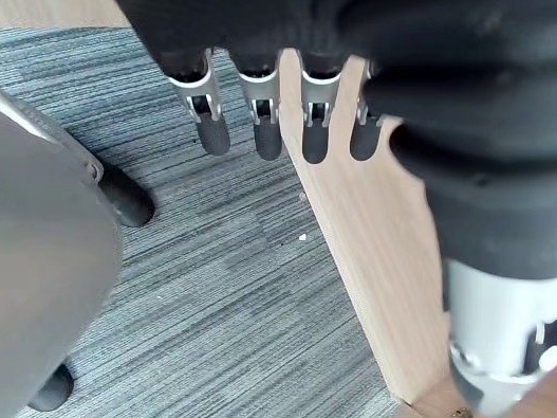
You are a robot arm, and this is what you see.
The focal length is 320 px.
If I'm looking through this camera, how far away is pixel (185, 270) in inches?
23.0
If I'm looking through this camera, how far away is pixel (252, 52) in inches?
3.0
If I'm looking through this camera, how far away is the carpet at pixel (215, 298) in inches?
23.5
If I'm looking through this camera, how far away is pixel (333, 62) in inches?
4.9
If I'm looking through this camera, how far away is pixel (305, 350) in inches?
25.5
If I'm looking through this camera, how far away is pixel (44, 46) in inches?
21.3
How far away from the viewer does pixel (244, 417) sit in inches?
23.6
